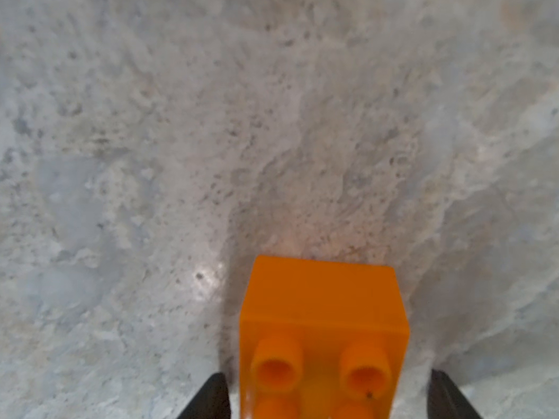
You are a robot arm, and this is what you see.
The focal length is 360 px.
(1) Determine the lateral and vertical displacement of the end effector required to align it with the orange brick near (319, 343) in the end effector's frame. I need it in millimeters.
Solution: 1 mm left and 31 mm up
